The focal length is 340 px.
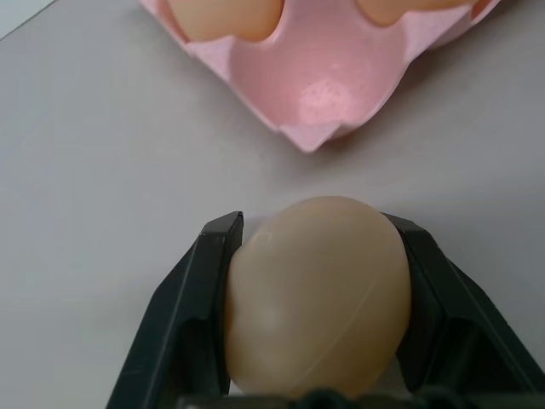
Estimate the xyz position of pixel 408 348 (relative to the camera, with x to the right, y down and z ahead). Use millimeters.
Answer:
(28, 30, 70)

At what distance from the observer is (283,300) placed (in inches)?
2.48

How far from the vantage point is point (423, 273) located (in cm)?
6.8

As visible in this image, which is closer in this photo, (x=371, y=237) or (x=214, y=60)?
(x=371, y=237)

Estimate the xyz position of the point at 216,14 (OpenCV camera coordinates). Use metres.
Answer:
(-0.017, -0.057, 0.100)

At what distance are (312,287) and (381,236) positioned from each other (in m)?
0.02

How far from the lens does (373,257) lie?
67 mm

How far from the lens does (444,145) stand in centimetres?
9.8

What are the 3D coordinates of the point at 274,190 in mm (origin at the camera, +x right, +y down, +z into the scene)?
(1, -5, 109)

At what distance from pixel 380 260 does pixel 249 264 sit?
26mm

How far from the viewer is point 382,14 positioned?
95 millimetres

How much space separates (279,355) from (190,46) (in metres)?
0.09

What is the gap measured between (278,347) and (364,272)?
0.071 feet

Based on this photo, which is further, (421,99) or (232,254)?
(421,99)

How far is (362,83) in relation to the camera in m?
0.10

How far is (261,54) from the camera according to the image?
10.2 centimetres

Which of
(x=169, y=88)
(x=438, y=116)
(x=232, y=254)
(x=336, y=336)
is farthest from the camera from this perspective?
(x=169, y=88)

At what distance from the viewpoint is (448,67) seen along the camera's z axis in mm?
107

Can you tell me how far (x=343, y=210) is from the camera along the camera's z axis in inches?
2.86

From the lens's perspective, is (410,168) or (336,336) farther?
(410,168)

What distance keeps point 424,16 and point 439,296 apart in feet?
0.23

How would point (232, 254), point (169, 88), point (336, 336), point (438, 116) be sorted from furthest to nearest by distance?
point (169, 88)
point (438, 116)
point (232, 254)
point (336, 336)
